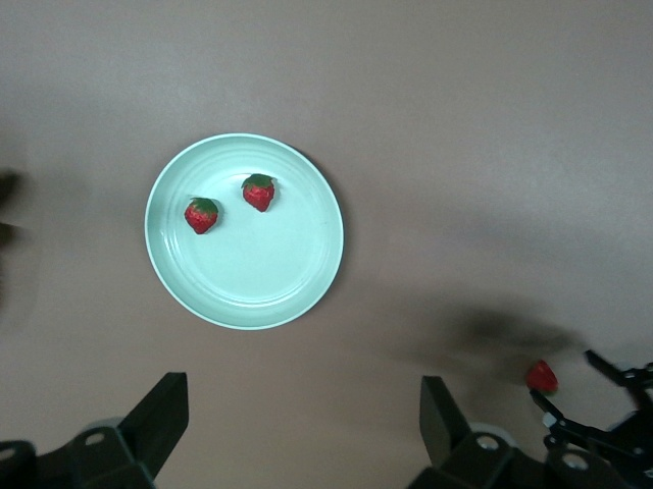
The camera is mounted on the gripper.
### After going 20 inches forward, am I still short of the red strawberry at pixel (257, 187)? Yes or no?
No

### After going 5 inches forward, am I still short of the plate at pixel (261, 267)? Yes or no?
Yes

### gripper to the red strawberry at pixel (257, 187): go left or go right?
Left

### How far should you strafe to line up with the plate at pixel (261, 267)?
Left by 2.4 inches

